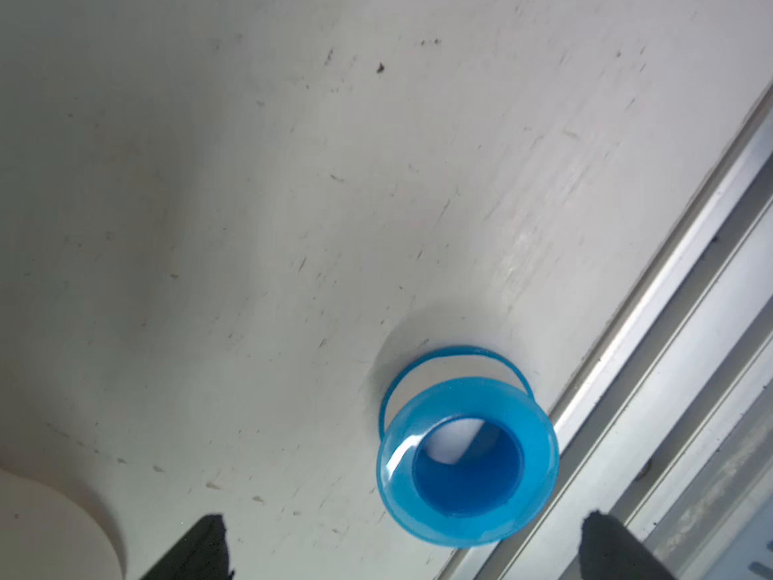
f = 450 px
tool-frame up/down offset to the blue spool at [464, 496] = Down by 3.0cm
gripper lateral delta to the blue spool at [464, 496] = Right by 1.3cm
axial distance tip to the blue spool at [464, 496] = 3.4cm
